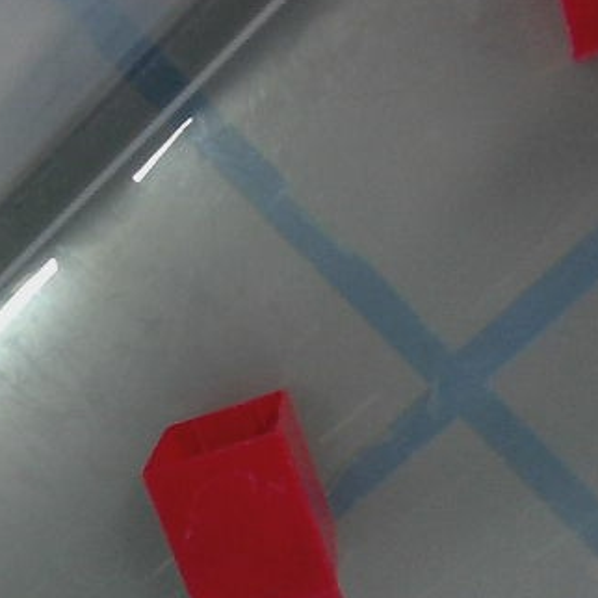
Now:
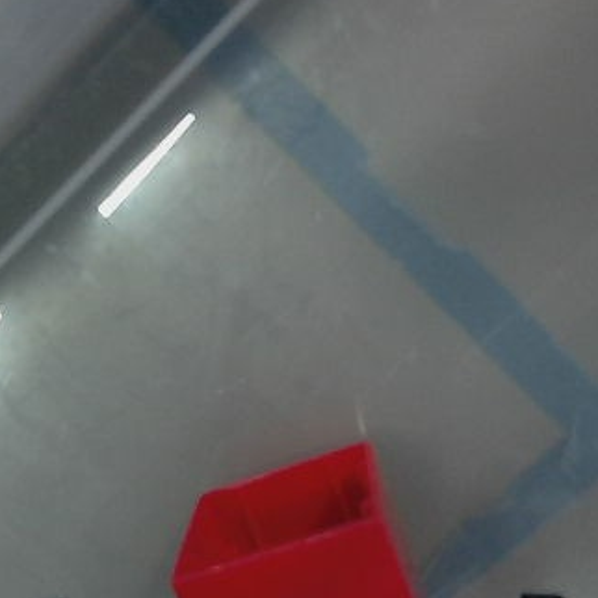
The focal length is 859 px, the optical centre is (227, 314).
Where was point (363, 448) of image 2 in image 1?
[280, 393]
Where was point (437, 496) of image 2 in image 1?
[337, 431]
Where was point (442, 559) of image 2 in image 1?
[342, 477]
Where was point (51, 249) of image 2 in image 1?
[61, 250]
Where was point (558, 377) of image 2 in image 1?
[422, 345]
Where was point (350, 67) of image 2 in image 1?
[273, 124]
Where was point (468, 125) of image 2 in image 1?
[357, 165]
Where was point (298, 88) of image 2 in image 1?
[237, 137]
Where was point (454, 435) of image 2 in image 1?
[349, 386]
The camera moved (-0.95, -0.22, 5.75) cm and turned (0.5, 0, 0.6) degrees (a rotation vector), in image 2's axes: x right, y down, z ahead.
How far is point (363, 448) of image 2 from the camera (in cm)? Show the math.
In image 1: (280, 393)
Lens distortion: small
Without the rotation = (280, 393) rotated by (-0.5, 0, -0.6) degrees = (281, 400)
Parallax in x = 281 − 363 = -82 px
Pixels from centre = 281 − 227 = 54 px
Depth = (focal length × move right − pixels from centre × move ahead) ÷ parallax = (859 × (-0.95) − 54 × 5.75) ÷ (-82) = (-816.05 − 310.5) ÷ (-82) = -1126.55 ÷ (-82) = 13.7 cm
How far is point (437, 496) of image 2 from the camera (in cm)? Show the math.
In image 1: (337, 431)
Lens distortion: small
Without the rotation = (337, 431) rotated by (-0.5, 0, -0.6) degrees = (338, 437)
Parallax in x = 338 − 437 = -99 px
Pixels from centre = 338 − 227 = 111 px
Depth = (focal length × move right − pixels from centre × move ahead) ÷ parallax = (859 × (-0.95) − 111 × 5.75) ÷ (-99) = (-816.05 − 638.25) ÷ (-99) = -1454.3 ÷ (-99) = 14.7 cm
